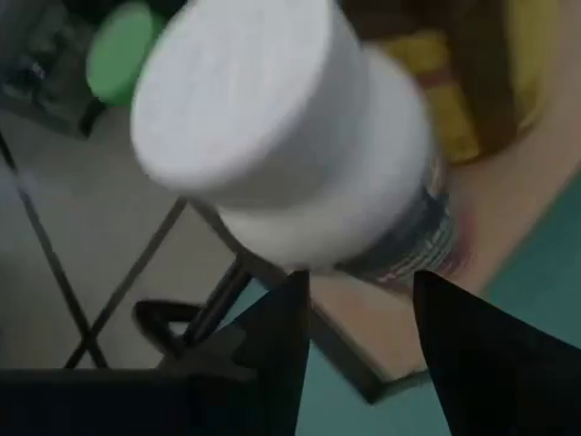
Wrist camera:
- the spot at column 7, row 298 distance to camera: 249.6 centimetres
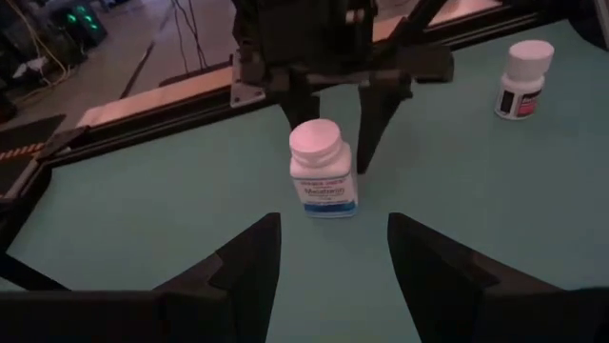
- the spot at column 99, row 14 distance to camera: 377.3 centimetres
